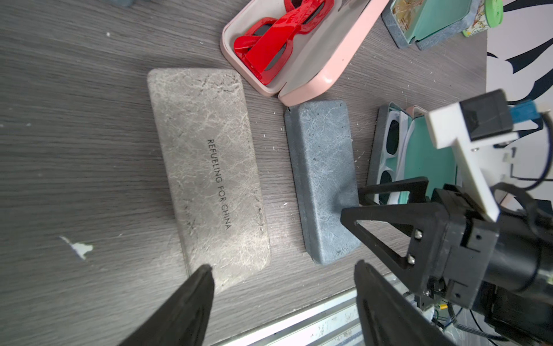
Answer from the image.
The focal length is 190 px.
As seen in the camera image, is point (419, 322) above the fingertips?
Nope
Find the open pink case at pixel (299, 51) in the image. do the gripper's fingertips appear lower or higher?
Lower
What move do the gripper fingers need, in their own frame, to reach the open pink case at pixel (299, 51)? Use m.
Right 0.020 m; up 0.098 m; forward 0.173 m
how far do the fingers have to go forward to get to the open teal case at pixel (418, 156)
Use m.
About 0.199 m
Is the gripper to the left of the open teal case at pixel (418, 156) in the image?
Yep
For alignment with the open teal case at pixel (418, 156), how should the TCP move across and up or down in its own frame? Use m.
Right 0.203 m; down 0.027 m
